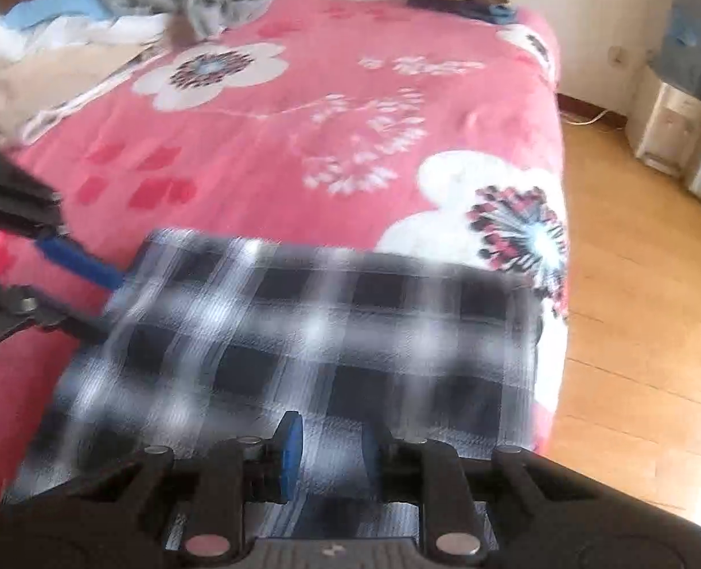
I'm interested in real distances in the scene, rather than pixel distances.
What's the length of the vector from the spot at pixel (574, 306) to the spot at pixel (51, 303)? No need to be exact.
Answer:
Approximately 937 millimetres.
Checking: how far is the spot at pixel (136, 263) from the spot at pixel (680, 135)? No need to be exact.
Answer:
Roughly 1646 millimetres.
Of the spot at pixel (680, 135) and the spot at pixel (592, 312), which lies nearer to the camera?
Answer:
The spot at pixel (592, 312) is nearer.
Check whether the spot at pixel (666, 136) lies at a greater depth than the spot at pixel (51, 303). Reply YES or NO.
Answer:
YES
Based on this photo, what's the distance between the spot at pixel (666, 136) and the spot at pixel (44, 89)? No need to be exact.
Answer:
Looks like 1718 millimetres.
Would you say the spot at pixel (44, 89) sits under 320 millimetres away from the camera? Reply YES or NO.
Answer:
NO
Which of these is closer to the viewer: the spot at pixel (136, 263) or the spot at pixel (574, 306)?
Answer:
The spot at pixel (136, 263) sits closer.
